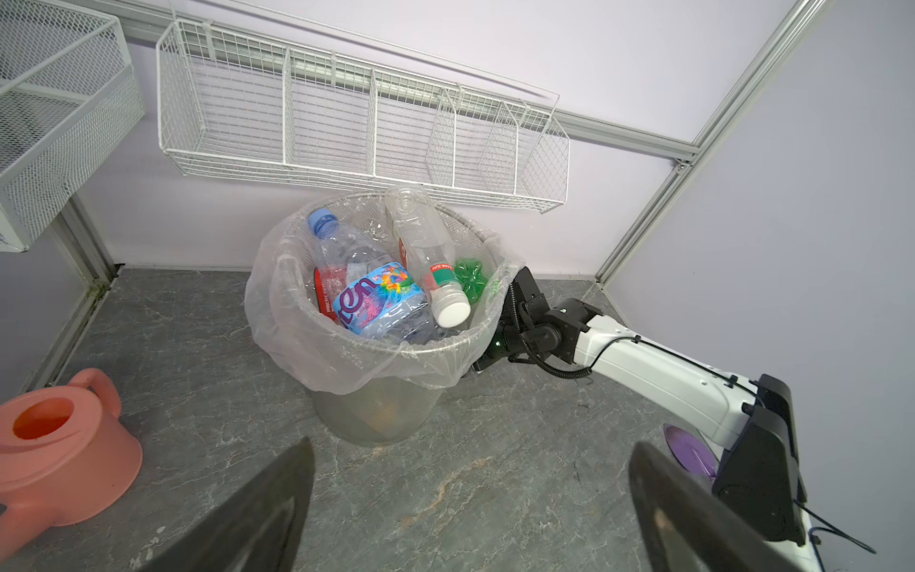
- the white cap observed depth: 13 inches
